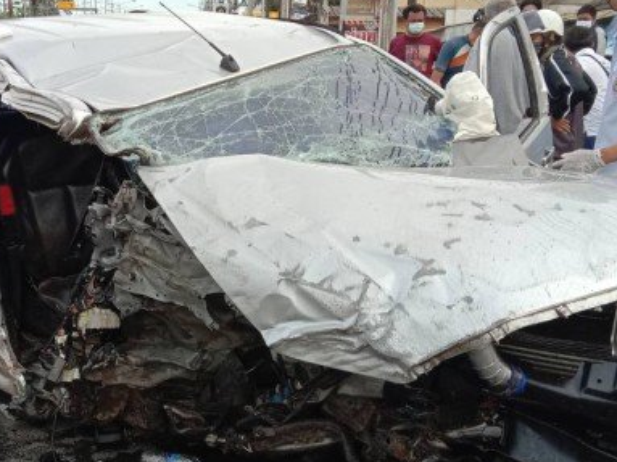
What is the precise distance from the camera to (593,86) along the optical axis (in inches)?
294

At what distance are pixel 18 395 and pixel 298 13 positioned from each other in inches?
816

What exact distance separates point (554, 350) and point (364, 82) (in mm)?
1881

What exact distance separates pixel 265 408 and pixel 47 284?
1541mm

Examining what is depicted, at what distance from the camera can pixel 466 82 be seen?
4.12 metres

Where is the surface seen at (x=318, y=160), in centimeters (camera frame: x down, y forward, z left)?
(-27, 355, -3)

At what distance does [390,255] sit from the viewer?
2543 mm

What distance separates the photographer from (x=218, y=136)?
3489 mm

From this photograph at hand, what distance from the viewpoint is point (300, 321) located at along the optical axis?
96.5 inches

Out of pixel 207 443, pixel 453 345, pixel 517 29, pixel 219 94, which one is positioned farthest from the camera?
pixel 517 29

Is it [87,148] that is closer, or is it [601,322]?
[601,322]

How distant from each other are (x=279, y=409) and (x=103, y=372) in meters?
0.60

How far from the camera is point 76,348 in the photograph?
299cm

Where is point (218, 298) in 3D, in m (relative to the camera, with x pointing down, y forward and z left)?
(0.21, 2.81, 0.28)

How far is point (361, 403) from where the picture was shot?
2734 millimetres

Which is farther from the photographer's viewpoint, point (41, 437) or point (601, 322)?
point (41, 437)

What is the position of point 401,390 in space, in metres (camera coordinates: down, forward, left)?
(0.46, 2.67, -0.26)

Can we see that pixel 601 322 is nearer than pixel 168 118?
Yes

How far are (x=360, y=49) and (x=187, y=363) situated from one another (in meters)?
2.26

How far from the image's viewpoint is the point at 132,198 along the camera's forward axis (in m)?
2.94

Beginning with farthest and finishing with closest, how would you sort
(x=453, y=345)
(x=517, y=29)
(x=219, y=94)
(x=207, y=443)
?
(x=517, y=29)
(x=219, y=94)
(x=207, y=443)
(x=453, y=345)

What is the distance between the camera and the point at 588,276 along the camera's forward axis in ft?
8.34

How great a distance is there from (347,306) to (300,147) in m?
1.30
